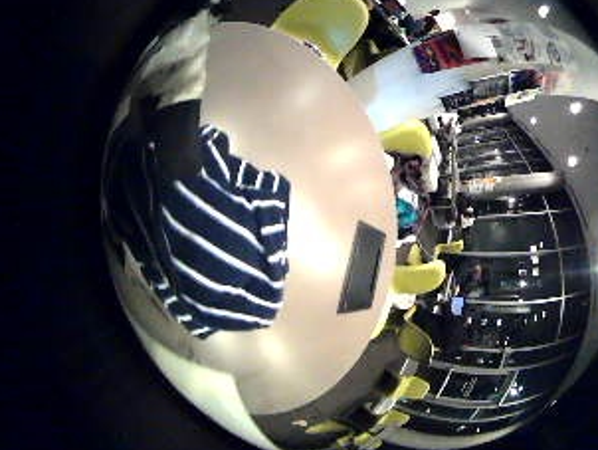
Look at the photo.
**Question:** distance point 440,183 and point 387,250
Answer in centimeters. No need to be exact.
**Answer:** 423 centimeters

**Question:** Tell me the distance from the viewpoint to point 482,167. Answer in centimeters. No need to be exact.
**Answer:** 179 centimeters

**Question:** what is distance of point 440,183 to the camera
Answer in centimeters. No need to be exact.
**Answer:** 262 centimeters

